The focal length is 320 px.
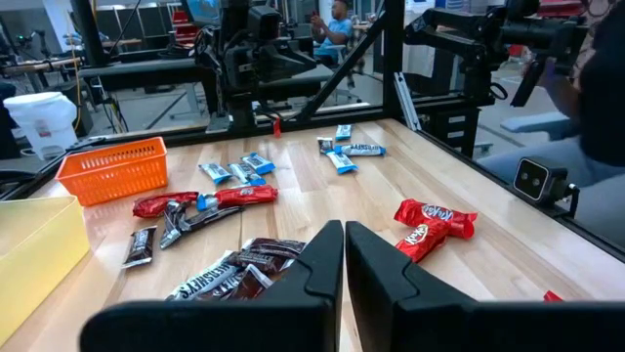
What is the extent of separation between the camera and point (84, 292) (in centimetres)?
31.6

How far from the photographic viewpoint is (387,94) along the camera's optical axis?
29.82 inches

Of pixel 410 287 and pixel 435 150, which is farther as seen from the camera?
pixel 435 150

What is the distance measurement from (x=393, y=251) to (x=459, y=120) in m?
0.819

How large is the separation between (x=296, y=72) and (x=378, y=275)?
490 millimetres

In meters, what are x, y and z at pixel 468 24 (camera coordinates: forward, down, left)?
(0.718, -0.353, -0.351)

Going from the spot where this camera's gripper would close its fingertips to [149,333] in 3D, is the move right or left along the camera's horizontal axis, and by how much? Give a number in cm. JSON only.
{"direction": "left", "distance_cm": 2.9}

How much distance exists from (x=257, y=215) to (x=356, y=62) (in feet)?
1.495

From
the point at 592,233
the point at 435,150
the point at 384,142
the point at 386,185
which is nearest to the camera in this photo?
the point at 592,233

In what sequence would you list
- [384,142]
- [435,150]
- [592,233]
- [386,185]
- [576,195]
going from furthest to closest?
[384,142], [435,150], [386,185], [576,195], [592,233]

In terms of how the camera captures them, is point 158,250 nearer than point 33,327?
No

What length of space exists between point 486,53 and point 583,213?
496 millimetres

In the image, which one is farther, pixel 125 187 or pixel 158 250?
pixel 125 187

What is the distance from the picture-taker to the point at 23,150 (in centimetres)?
342.2

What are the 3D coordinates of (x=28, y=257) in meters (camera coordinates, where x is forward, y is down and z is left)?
(0.293, 0.074, 0.268)

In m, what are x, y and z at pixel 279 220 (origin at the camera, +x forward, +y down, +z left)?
(0.409, 0.053, 0.046)

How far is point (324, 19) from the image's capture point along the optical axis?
159.00 inches

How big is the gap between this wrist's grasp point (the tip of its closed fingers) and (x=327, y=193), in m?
0.355

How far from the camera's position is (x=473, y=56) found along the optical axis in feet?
2.485

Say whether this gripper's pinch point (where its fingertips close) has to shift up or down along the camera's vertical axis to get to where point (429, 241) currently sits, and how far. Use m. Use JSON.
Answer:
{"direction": "down", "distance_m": 0.044}

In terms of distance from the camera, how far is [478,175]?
47.7 cm

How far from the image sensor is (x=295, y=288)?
0.203ft

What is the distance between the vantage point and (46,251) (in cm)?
31.3

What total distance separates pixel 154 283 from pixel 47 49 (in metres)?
4.925

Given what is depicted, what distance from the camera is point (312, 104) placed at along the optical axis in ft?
2.394

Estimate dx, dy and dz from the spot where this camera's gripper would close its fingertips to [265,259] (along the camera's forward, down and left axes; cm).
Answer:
(21.4, 6.3, 6.1)

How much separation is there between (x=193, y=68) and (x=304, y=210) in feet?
2.589
